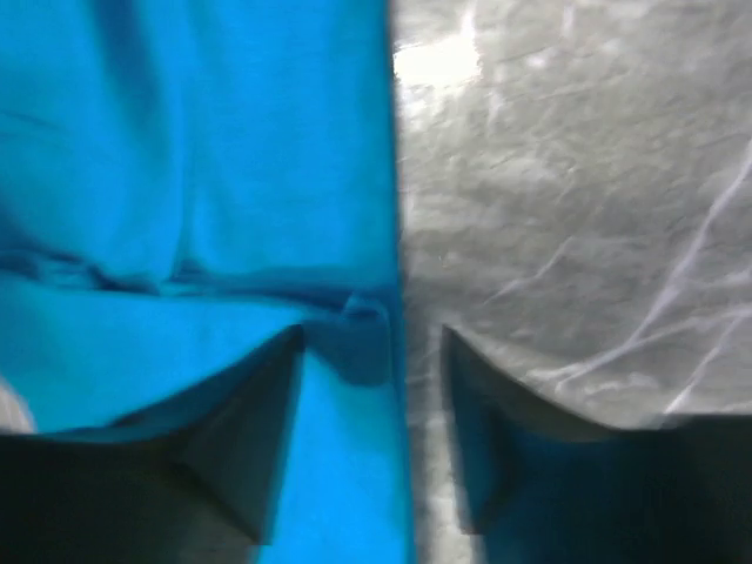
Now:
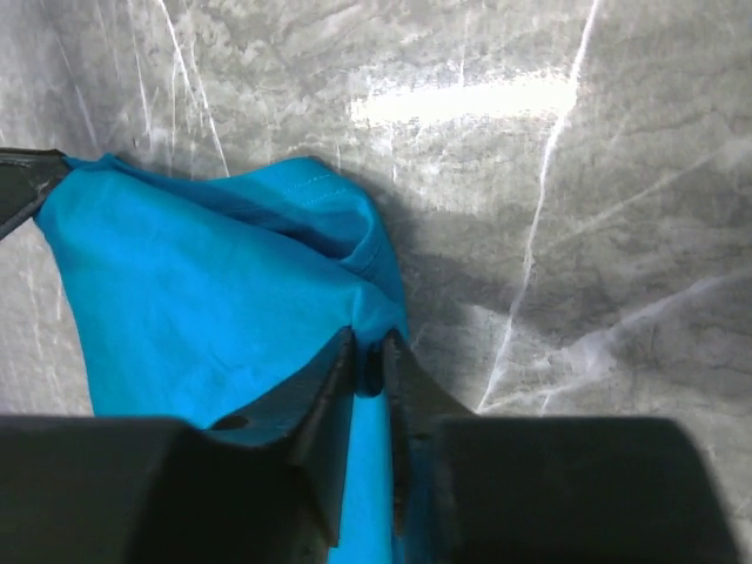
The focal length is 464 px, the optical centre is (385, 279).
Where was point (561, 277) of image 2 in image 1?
out of view
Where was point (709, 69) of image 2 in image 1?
out of view
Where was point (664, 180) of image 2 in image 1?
out of view
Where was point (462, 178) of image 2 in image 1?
[682, 24]
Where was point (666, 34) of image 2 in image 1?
out of view
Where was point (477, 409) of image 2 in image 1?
[625, 344]
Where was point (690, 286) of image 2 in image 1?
out of view
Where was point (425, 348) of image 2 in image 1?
[564, 270]
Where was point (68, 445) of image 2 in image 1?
on the gripper
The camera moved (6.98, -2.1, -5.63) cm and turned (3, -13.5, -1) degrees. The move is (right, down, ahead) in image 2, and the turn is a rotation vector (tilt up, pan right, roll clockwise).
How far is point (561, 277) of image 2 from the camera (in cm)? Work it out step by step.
Match in image 1: out of view, so can't triangulate
Depth ≈ 14.0 cm
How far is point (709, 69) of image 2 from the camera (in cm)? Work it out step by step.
Match in image 1: out of view, so can't triangulate
Depth ≈ 10.5 cm
